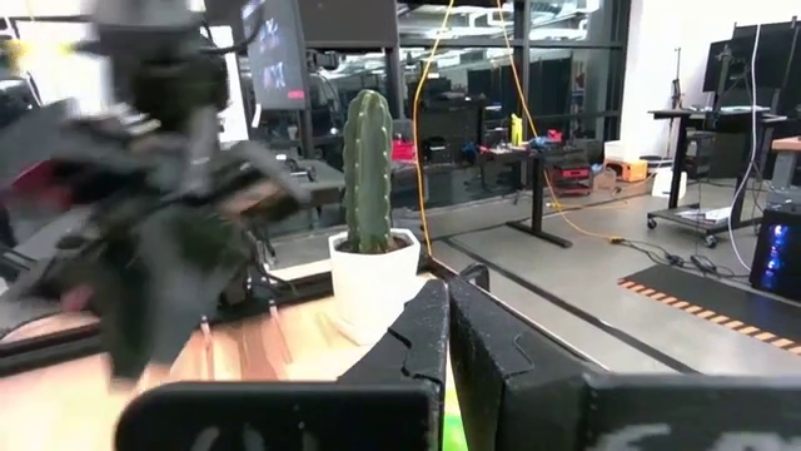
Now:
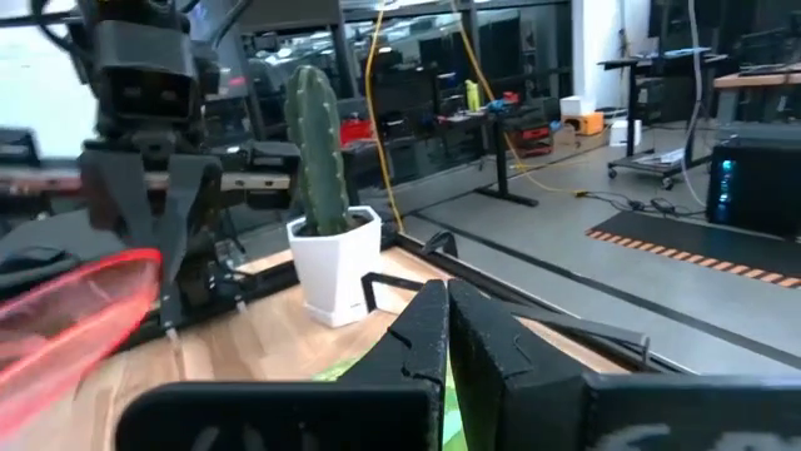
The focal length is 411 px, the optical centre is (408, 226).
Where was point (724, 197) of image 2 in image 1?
[771, 263]
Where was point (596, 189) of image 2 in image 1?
[633, 238]
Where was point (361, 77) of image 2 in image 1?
[407, 99]
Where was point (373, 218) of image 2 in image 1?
[413, 243]
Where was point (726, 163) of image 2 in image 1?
[777, 228]
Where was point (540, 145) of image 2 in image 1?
[578, 186]
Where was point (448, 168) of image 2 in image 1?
[483, 198]
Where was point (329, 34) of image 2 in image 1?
[383, 55]
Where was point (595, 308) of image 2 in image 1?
[620, 361]
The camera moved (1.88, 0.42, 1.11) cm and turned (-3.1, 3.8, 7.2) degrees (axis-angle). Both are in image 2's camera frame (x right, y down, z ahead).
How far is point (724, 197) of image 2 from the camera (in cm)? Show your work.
Match in image 1: (771, 263)
Lens distortion: small
With the camera's turn undone = (771, 263) rotated by (3.1, -3.8, -7.2) degrees = (725, 198)
Shift in x = 725 - 724 = 1 px, too small to triangulate
Depth by eye ≈ 259.2 cm
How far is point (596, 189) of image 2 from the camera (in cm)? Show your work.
Match in image 1: (633, 238)
Lens distortion: small
With the camera's turn undone = (633, 238) rotated by (3.1, -3.8, -7.2) degrees = (598, 190)
Shift in x = 598 - 596 = 2 px, too small to triangulate
Depth by eye ≈ 357.8 cm
